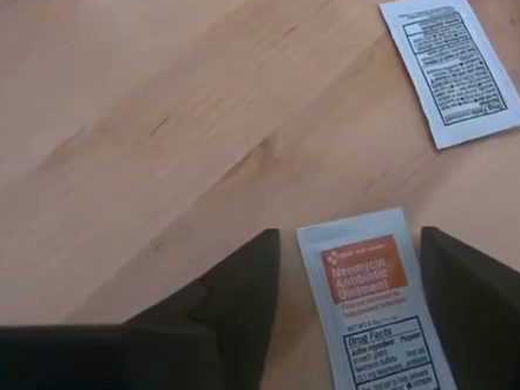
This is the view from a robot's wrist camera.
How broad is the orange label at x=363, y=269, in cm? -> 1.4 centimetres
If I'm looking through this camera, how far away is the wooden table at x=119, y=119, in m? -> 0.122 metres
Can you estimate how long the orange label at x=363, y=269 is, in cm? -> 2.1 centimetres
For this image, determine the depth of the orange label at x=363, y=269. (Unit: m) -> 0.109 metres
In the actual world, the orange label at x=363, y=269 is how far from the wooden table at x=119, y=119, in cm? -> 9.0 centimetres
